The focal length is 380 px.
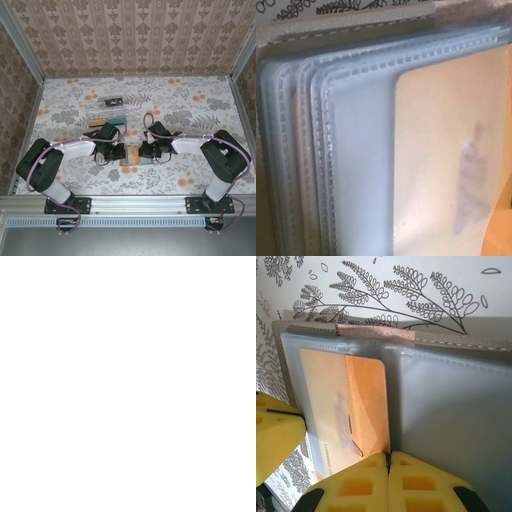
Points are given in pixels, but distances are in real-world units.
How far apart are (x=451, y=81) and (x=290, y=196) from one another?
45 millimetres

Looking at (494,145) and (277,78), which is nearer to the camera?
(277,78)

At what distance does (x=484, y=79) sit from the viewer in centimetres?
9.9

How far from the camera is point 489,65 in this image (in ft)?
0.323

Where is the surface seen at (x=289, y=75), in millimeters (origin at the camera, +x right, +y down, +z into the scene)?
(-18, -10, 70)

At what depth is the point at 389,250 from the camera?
9.6 cm

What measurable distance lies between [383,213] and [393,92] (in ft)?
0.097

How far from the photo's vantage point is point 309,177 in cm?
7.8

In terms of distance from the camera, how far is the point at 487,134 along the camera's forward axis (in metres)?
0.106

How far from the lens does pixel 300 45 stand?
76mm

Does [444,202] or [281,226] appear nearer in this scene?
[281,226]

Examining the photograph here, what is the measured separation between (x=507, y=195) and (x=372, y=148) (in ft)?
0.194

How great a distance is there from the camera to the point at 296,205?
3.12 inches

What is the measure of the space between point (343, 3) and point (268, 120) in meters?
0.031

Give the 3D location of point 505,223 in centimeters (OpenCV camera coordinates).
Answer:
(3.9, 3.1, 12.8)

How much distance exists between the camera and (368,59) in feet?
0.251

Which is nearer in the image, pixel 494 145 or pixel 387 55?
pixel 387 55

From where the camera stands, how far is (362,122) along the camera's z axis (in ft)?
0.261

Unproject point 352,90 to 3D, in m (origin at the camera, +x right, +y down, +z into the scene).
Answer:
(-0.006, -0.007, 0.076)

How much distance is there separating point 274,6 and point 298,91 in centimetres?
1.8

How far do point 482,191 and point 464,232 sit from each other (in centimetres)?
1.3
